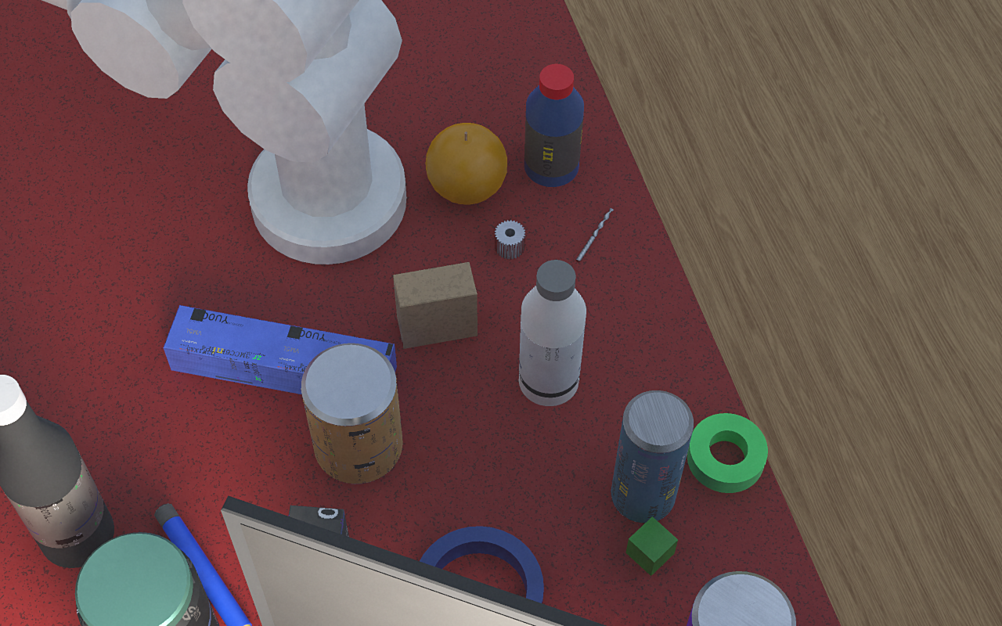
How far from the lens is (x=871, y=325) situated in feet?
7.861

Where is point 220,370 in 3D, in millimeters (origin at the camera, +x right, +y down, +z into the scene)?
(-239, 49, 1263)

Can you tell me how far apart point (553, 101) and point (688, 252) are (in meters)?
1.197

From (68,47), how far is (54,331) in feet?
1.097

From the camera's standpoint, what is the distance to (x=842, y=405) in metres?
2.316

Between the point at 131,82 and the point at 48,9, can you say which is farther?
the point at 48,9

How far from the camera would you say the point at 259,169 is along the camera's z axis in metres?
1.355

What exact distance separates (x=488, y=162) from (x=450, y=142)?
39 mm

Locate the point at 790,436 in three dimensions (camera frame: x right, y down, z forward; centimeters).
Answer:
(44.5, 19.0, 228.7)

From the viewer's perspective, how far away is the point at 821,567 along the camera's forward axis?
217.2cm

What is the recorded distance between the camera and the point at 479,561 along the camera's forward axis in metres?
1.190

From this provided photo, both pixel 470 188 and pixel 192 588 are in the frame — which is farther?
pixel 470 188

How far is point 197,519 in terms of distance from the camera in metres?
1.207

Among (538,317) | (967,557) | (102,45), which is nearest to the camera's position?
(538,317)

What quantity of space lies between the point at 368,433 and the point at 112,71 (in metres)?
0.419

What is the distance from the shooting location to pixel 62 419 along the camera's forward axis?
1.255 metres

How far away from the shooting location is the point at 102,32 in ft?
4.151
